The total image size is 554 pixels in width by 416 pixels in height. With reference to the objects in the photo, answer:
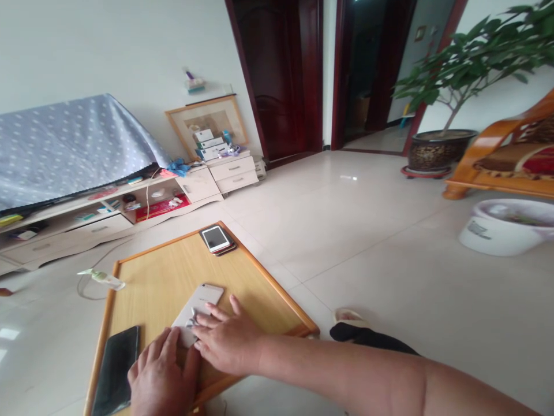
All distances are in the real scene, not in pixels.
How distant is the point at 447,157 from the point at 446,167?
0.290m

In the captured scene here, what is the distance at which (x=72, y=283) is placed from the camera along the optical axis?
1.120 meters

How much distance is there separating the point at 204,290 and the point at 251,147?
2066mm

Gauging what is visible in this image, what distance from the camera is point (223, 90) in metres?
1.784

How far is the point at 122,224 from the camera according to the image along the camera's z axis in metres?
1.447

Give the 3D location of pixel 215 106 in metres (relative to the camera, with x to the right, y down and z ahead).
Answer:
(-0.612, -1.317, 1.771)

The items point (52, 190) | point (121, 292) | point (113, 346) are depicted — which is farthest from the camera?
point (52, 190)

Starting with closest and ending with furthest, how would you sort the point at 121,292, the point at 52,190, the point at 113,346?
the point at 113,346 → the point at 121,292 → the point at 52,190

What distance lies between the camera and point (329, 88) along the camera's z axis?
2.313 metres

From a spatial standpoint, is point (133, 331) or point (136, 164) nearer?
point (133, 331)

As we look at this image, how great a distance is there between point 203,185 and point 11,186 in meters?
1.645

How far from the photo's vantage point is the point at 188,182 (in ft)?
5.165

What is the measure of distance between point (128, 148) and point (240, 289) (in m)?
1.713

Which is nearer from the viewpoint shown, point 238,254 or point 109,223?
point 238,254

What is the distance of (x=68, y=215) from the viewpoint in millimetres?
1421

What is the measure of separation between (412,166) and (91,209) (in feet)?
9.101

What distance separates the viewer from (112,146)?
50.30 inches

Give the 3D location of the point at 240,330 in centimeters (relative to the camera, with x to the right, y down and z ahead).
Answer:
(-6.6, 28.9, 30.9)

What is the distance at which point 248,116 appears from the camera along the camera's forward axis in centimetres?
194.3

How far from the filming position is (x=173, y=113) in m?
1.577

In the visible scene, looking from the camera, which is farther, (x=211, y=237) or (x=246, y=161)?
(x=246, y=161)

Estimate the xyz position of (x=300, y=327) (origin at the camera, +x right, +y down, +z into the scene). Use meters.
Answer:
(0.041, 0.299, 0.350)

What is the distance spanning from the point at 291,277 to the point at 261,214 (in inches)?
36.75
